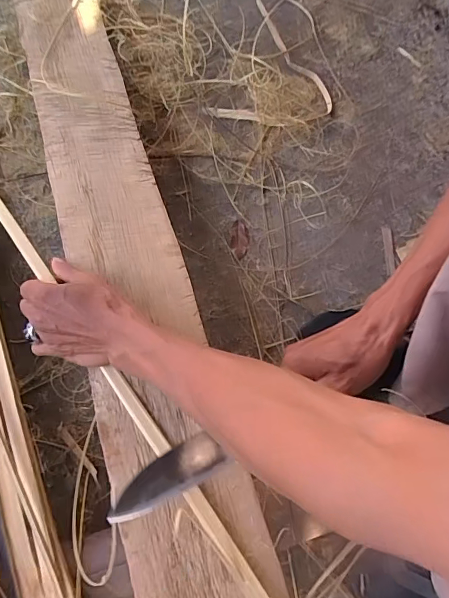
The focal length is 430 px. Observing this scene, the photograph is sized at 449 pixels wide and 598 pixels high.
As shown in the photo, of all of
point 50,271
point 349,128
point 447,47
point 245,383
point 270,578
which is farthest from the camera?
point 447,47

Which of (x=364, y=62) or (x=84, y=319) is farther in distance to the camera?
(x=364, y=62)

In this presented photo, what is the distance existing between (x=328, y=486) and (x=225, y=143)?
54.6 centimetres

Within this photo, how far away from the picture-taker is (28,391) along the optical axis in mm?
513

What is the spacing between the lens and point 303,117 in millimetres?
663

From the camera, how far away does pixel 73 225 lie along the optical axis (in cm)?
48.9

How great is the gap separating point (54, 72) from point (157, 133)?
0.166 meters

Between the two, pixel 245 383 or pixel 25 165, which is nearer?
pixel 245 383

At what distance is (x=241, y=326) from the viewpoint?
1.861 ft

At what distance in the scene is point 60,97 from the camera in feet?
1.777

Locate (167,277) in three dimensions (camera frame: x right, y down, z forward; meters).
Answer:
(-0.064, -0.024, 0.473)

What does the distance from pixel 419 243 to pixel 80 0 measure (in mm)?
583

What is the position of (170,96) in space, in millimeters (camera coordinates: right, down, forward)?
(-85, -315, 656)

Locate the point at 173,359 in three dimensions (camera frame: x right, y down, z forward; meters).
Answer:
(-0.040, 0.046, 0.327)

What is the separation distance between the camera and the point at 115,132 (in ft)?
1.794

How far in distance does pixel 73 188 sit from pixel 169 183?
158mm

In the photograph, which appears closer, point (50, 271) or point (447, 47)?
point (50, 271)

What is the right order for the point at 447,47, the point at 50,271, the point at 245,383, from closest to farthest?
the point at 245,383, the point at 50,271, the point at 447,47

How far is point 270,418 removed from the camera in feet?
0.854

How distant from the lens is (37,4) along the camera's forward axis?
1.957 feet

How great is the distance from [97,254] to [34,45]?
33.9cm

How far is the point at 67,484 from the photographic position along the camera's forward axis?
0.490m

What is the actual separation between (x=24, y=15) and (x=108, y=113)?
0.208 meters
